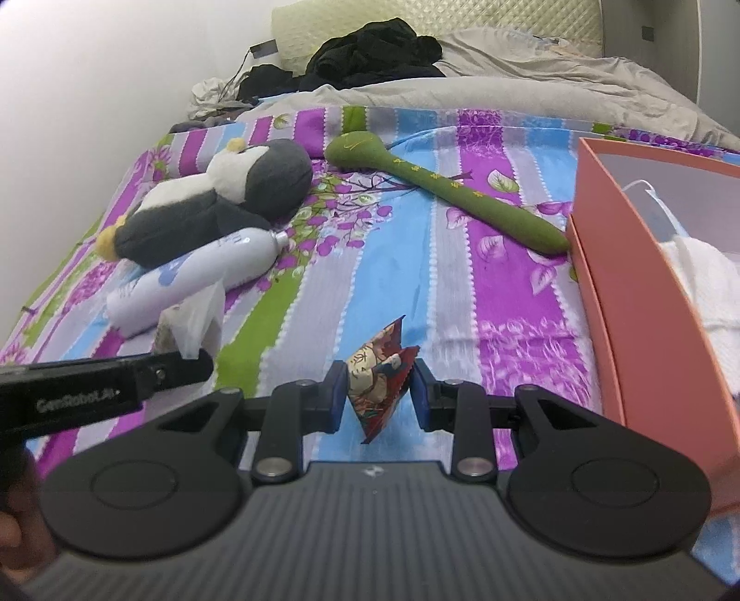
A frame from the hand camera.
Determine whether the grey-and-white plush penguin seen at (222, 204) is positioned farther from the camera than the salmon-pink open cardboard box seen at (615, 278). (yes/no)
Yes
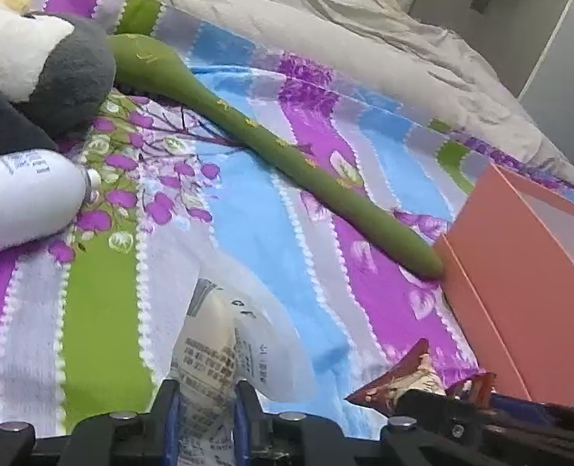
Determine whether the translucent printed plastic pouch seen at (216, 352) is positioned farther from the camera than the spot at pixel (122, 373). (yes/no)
No
